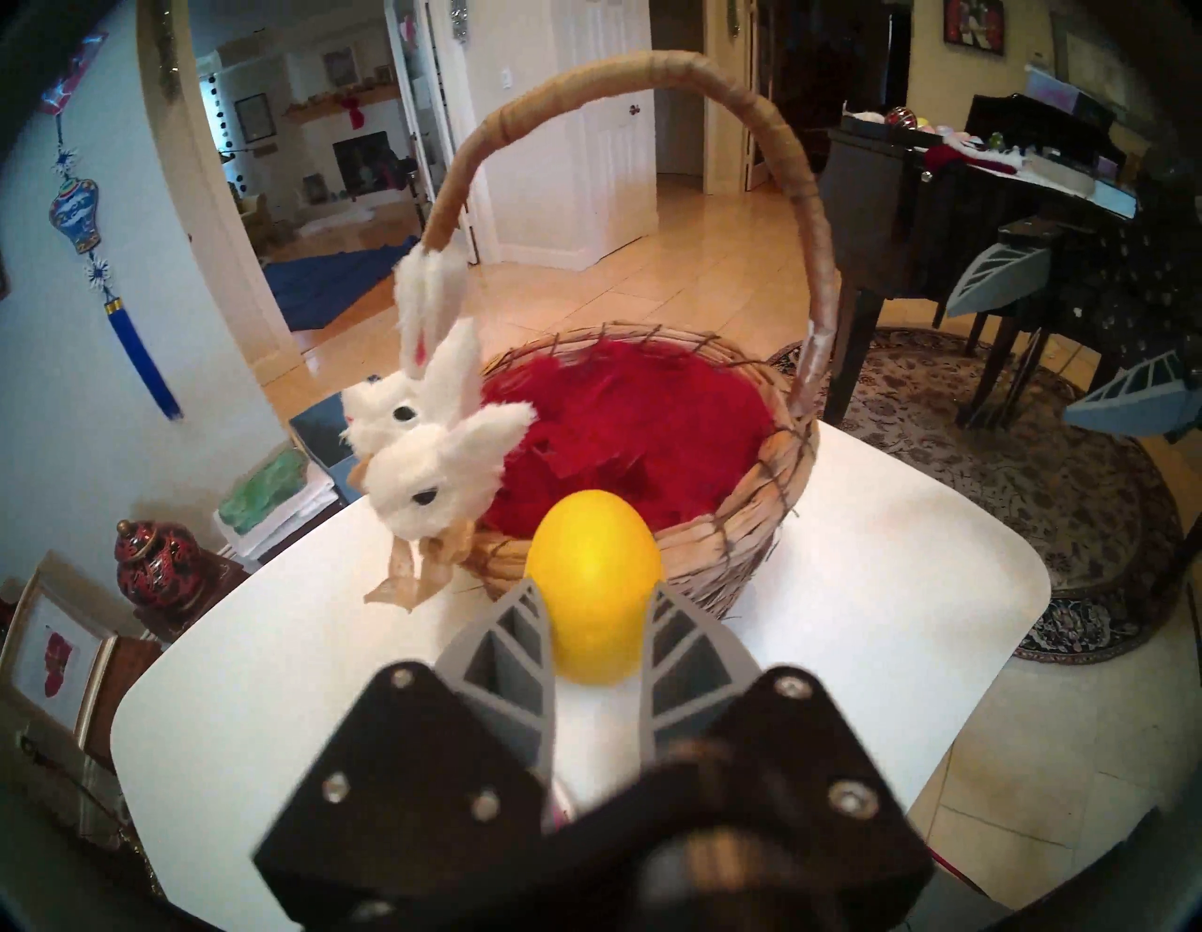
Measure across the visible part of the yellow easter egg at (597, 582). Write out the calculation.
True span: about 5.3 cm
Edges: (569, 495), (629, 677)
Apparent span = sqrt((629 - 569)^2 + (677 - 495)^2) = 192 px
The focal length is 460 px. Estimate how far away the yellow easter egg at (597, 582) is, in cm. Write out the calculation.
Depth = focal length * true span / apparent span = 460 * 5.3 / 192 = 12.7 cm
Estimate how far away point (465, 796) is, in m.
0.055
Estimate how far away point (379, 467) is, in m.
0.186
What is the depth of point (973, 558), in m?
0.303
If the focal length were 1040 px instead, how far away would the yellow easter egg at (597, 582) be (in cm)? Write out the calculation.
Depth = focal length * true span / apparent span = 1040 * 5.3 / 192 = 28.7 cm
